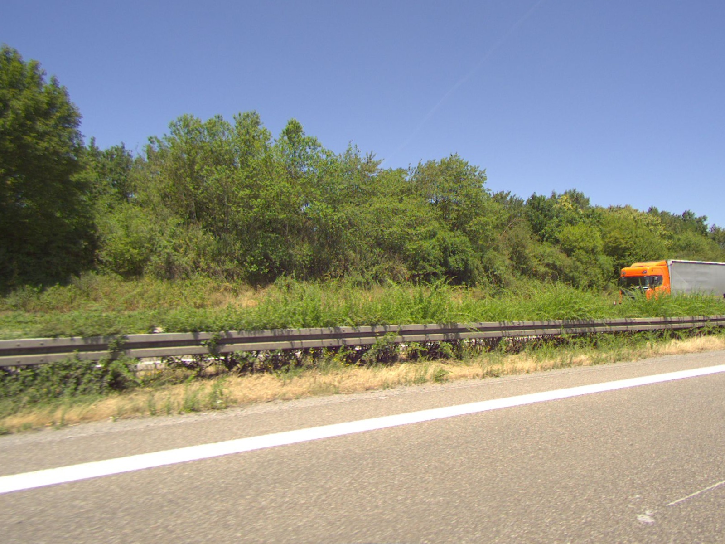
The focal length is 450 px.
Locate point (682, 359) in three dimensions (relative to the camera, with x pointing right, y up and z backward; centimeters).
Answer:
(624, -164, -850)

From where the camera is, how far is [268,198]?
34.5 metres

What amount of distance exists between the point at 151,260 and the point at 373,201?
16.0m

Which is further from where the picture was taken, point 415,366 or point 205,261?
point 205,261

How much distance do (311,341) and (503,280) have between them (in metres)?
35.4

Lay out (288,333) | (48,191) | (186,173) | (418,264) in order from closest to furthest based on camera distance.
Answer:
(288,333) → (48,191) → (186,173) → (418,264)

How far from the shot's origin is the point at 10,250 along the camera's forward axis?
948 inches

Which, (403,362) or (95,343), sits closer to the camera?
(95,343)

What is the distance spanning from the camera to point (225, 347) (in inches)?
256

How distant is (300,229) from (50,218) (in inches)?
628

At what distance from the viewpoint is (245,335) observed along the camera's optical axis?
6.63 metres

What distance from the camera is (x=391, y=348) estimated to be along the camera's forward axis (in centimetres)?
786

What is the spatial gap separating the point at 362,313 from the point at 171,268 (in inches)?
922

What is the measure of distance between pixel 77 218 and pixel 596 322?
27000mm

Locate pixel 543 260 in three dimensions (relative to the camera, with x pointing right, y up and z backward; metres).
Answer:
(18.12, 1.08, -44.07)

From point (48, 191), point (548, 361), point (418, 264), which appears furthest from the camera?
point (418, 264)

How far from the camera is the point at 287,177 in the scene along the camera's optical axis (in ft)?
102

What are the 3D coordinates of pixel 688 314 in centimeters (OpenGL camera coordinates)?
(931, -118, -1245)

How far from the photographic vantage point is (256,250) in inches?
1168

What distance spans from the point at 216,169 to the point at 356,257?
458 inches

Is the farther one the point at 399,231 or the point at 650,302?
the point at 399,231

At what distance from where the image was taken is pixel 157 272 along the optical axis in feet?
90.7

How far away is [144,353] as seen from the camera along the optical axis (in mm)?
6106
